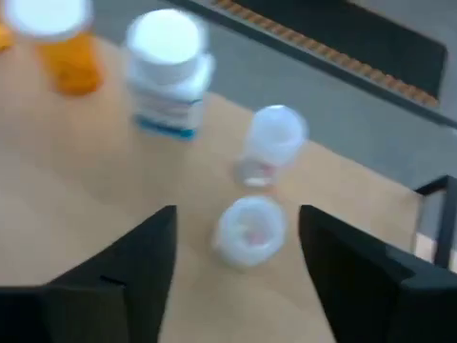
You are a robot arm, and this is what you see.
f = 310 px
What's the distance between the gripper's fingertips and the white labelled bottle at (167, 70)? Around 9.8 cm.
